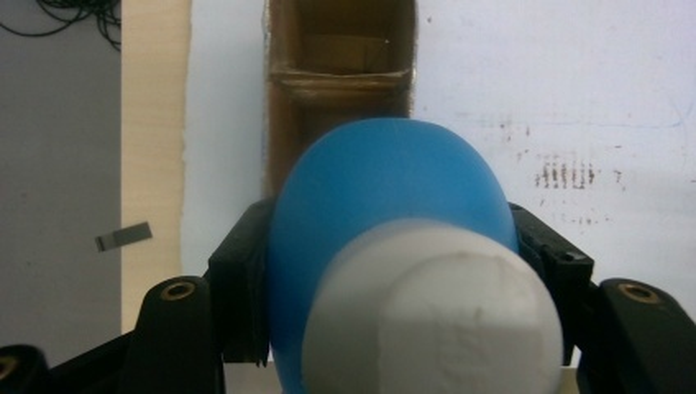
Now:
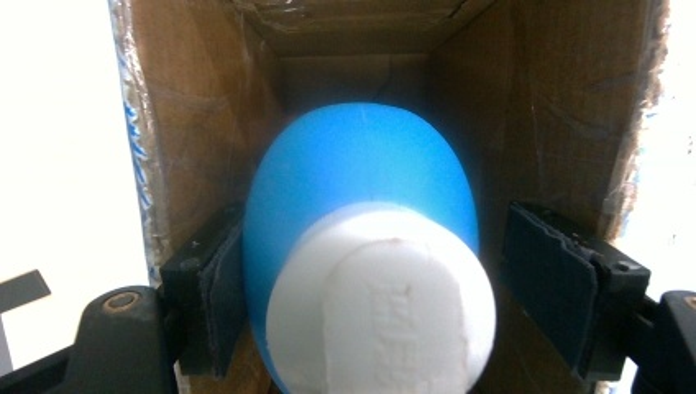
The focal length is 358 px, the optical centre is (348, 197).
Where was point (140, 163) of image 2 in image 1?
[264, 146]
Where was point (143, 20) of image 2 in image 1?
[270, 108]
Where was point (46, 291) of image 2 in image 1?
[149, 235]
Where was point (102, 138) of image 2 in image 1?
[200, 148]
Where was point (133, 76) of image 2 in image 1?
[266, 123]
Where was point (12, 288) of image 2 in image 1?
[132, 231]
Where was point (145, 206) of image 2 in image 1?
[263, 158]
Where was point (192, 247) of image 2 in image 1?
on the gripper
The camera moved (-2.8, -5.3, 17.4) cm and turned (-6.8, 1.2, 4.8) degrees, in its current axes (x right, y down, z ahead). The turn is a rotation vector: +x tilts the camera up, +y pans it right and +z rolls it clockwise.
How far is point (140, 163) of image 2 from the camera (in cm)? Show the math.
In image 1: (264, 146)
Lens distortion: small
Without the rotation = (264, 146) rotated by (6.8, -1.2, -4.8) degrees = (248, 109)
Disparity in x = 248 - 140 = 108 px
Pixels from centre = 248 - 348 = -100 px
Depth = (focal length * move right - pixels from centre * move ahead) / disparity = (358 * (-2.8) - (-100) * 17.4) / 108 = (-1002.4 - (-1740)) / 108 = 737.6 / 108 = 6.8 cm
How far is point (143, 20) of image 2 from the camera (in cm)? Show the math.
In image 1: (270, 108)
Lens distortion: small
Without the rotation = (270, 108) rotated by (6.8, -1.2, -4.8) degrees = (250, 68)
Disparity in x = 250 - 143 = 107 px
Pixels from centre = 250 - 348 = -98 px
Depth = (focal length * move right - pixels from centre * move ahead) / disparity = (358 * (-2.8) - (-98) * 17.4) / 107 = (-1002.4 - (-1705.2)) / 107 = 702.8 / 107 = 6.6 cm
